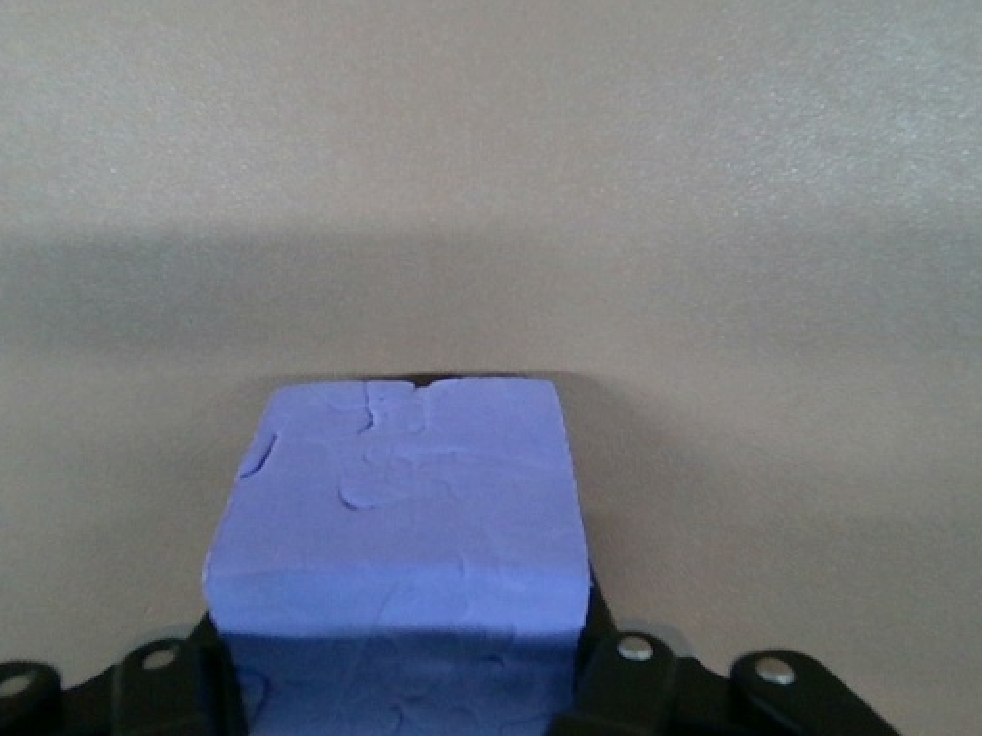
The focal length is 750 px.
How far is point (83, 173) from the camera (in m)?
0.180
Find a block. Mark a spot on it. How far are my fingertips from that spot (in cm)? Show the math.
Where the fingertips would meet: pixel (419, 573), depth ≈ 16.4 cm
Block: pixel (396, 577), depth ≈ 10.7 cm
Forward = object depth - fingertip depth = 10.7 - 16.4 = -5.7 cm
Right of the fingertips ≈ 0.1 cm
Down from the fingertips ≈ -2.0 cm
Straight-line distance = √(forward² + right² + down²) = √((-5.7)² + 0.1² + (-2.0)²) = 6.0 cm
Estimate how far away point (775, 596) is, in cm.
17.4
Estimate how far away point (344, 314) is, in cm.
17.7
